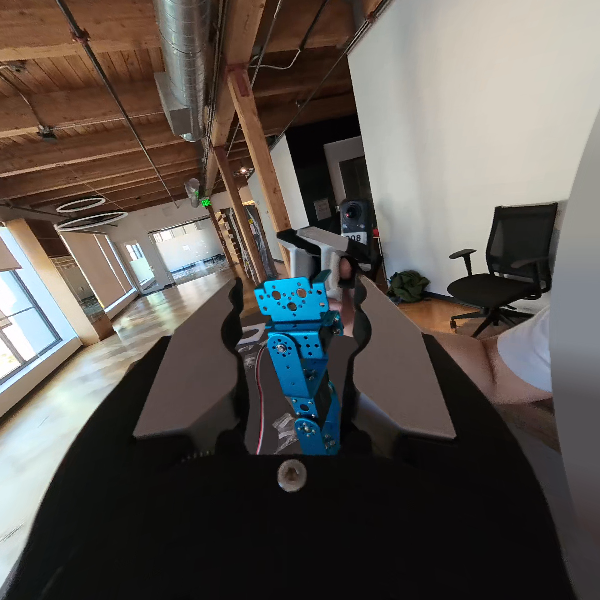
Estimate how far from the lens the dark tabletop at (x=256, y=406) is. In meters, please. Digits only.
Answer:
0.572
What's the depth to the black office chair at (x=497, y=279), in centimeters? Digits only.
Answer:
210.2
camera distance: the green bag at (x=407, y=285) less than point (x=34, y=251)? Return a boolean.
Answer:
true
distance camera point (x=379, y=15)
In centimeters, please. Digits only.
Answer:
237.2
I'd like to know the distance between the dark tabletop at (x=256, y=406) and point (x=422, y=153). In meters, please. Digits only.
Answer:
2.952
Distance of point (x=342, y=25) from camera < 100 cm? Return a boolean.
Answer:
false
